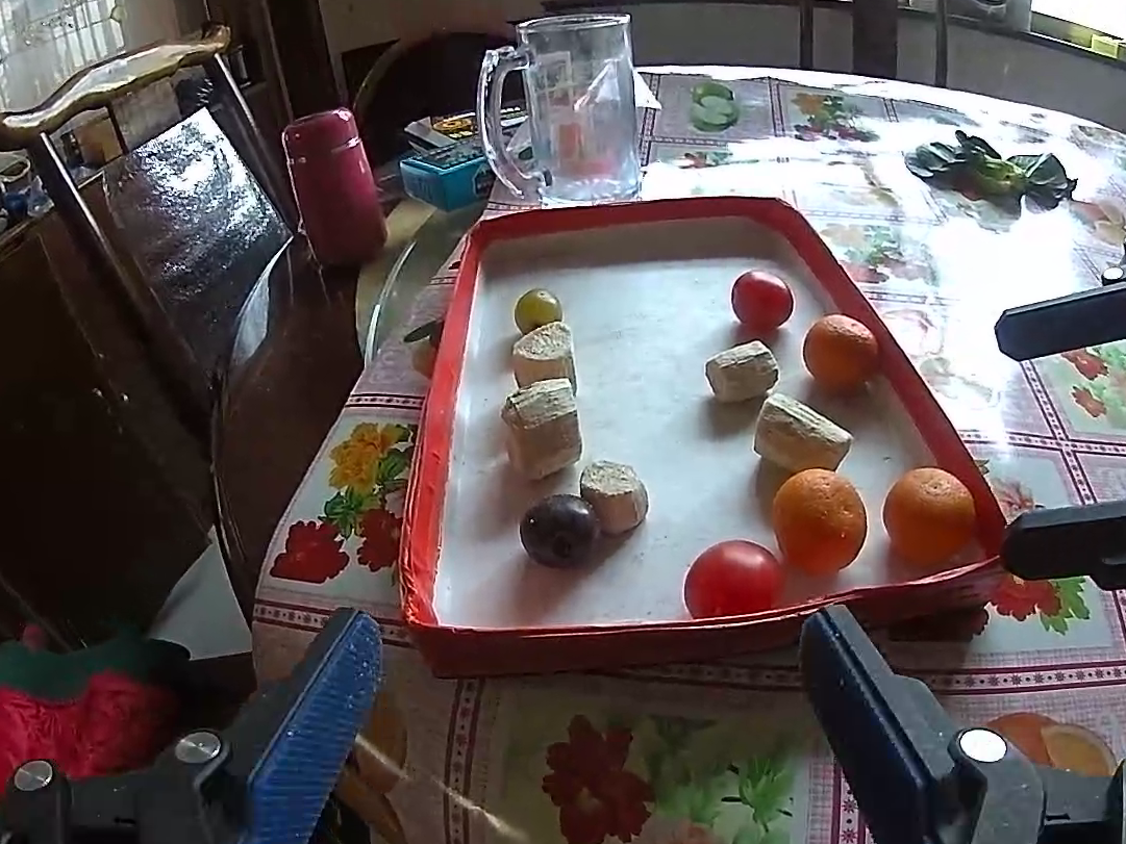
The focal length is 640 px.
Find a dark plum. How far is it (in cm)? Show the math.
Position in the image: (559, 531)
Edge pixels: (521, 543), (597, 521)
Apparent span = √((597 - 521)² + (543 - 521)²) = 79 px
Real span ≈ 2.7 cm
Depth = focal length × real span / apparent span = 640 × 2.7 / 79 = 21.9 cm
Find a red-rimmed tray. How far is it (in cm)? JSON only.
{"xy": [429, 489], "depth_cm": 23.7}
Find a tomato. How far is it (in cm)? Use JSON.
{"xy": [733, 580], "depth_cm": 19.0}
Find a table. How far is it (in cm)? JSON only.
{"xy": [830, 801], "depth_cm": 15.7}
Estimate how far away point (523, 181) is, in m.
0.422
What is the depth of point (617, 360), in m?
0.321
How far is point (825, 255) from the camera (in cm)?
33.7
